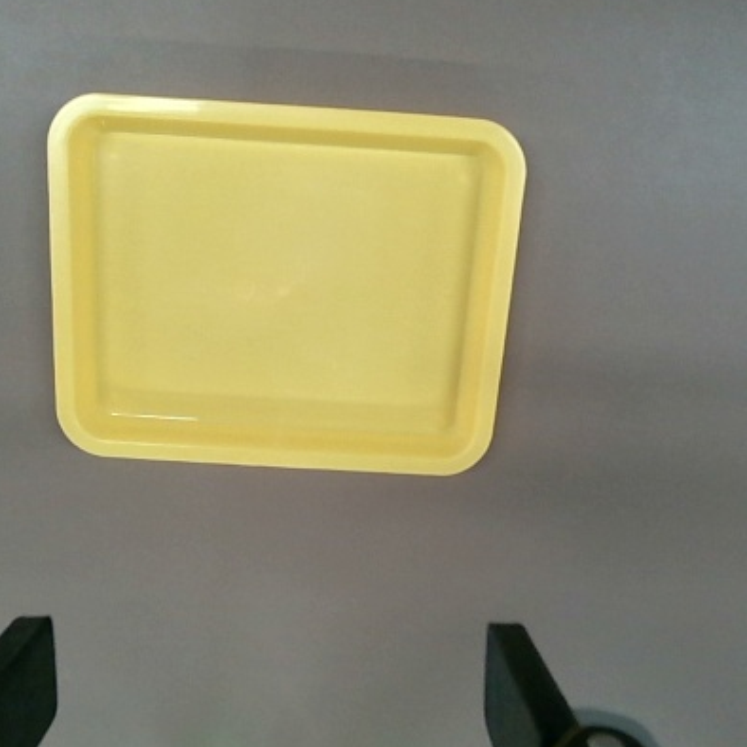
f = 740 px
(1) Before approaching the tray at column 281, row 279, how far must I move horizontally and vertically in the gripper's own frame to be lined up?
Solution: Go 0.8in to the left and 3.3in up.
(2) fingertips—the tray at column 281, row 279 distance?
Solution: Distance is 16.4in.
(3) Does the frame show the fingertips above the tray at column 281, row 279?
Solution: No.
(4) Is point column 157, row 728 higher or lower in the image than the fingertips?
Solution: In the image, point column 157, row 728 appears lower than the fingertips.
